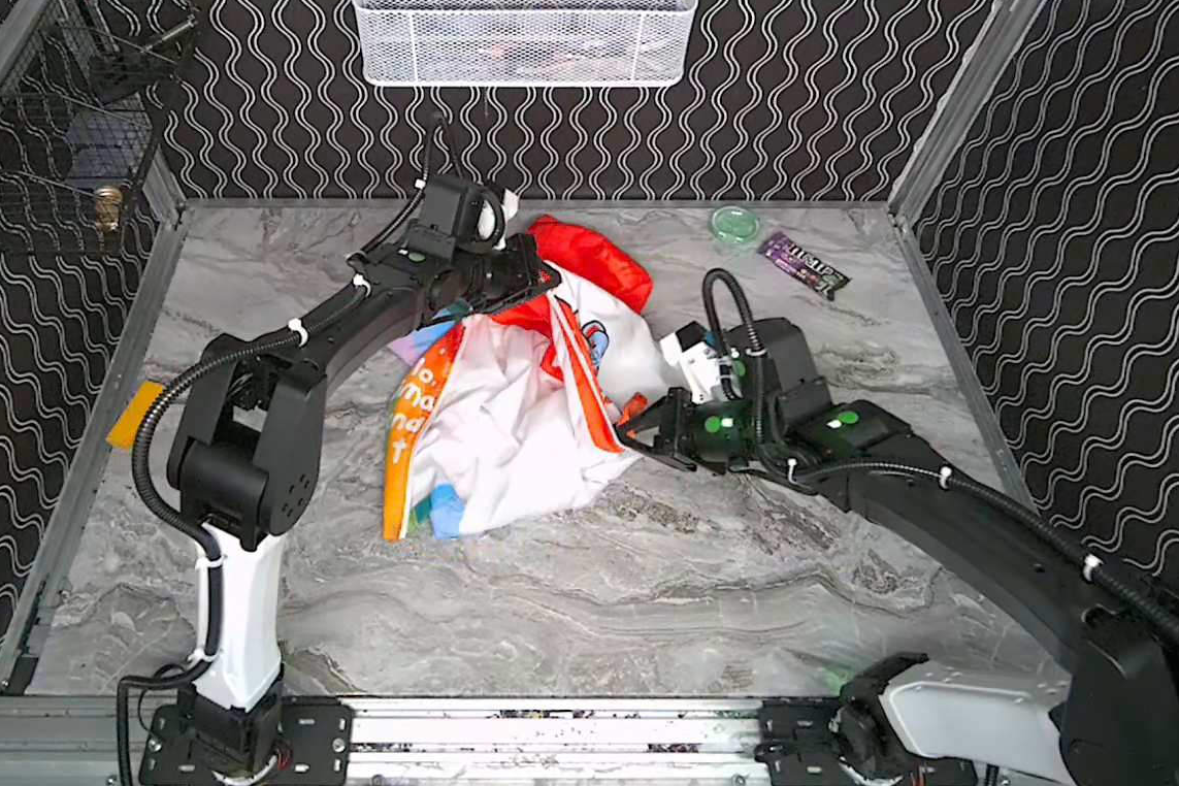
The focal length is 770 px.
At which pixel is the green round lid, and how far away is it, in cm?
(739, 230), 117.8 cm
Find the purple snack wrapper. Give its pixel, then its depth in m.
(778, 247), 1.150 m
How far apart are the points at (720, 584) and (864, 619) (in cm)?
15.6
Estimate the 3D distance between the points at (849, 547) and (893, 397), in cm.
22.3
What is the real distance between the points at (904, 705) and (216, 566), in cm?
55.7
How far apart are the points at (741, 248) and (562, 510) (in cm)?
50.5
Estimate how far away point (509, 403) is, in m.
0.927
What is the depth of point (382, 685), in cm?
79.6
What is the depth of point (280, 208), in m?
1.217
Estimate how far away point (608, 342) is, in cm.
92.2
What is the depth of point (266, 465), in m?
0.531
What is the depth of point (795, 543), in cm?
88.9
